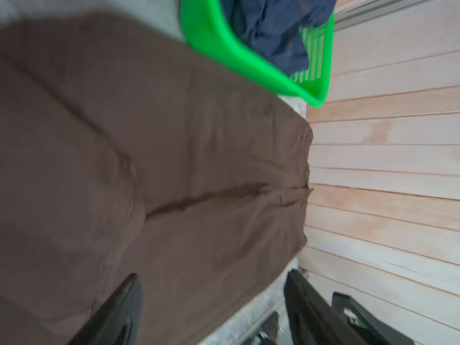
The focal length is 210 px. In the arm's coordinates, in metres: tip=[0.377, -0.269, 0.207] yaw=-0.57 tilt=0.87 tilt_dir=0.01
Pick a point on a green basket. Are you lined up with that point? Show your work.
Green basket: at (216, 38)
Spot straight below the gripper: (83, 207)
Gap right in the picture ~ 0.121 m
Gap up in the picture ~ 0.183 m
Picture right, in the arm's axes = (cos(yaw), sin(yaw)) = (cos(-0.57), sin(-0.57)) = (0.842, -0.540)
Picture up, in the arm's axes = (-sin(yaw), cos(yaw)) = (0.540, 0.842)
Move = gap right * picture right + gap up * picture up = 0.121 * (0.842, -0.540) + 0.183 * (0.540, 0.842) = (0.201, 0.089) m
Target = tip + move = (0.377, -0.269) + (0.201, 0.089) = (0.578, -0.180) m
Length of the move = sqrt(0.201**2 + 0.089**2) = 0.220 m
Lined up (within 0.02 m)? 0.220 >= 0.02, so no
